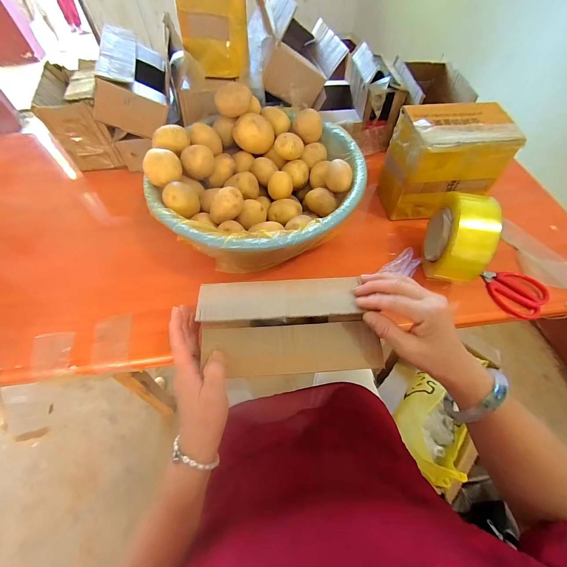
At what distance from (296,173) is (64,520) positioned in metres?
1.196

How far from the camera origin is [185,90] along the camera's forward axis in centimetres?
48.1

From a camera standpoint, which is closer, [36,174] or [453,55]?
[36,174]

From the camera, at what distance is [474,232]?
0.340 m

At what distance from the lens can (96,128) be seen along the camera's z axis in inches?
20.39

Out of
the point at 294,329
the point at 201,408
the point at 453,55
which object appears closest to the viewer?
the point at 201,408

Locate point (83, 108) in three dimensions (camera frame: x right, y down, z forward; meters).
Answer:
(-0.363, -0.317, 0.487)

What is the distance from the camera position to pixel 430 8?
126.5cm

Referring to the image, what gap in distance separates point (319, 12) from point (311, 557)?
248.6cm

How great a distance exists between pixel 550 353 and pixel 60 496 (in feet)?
5.820

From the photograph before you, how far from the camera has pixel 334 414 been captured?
1.637 feet

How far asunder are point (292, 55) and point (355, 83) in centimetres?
17.9

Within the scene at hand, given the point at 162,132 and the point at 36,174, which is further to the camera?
the point at 36,174

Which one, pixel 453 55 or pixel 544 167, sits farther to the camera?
pixel 453 55

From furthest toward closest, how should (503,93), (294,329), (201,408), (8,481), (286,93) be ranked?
(503,93) → (8,481) → (286,93) → (294,329) → (201,408)

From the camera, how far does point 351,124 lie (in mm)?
538

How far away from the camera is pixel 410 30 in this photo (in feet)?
4.509

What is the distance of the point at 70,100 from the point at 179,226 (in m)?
0.363

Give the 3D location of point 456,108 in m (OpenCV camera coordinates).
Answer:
(0.275, -0.279, 0.428)

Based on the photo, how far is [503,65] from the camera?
108.0cm

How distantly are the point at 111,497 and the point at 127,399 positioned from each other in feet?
0.930

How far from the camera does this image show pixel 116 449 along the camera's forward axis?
90.7cm

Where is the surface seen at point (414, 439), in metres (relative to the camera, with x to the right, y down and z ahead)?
(0.290, 0.345, 0.594)
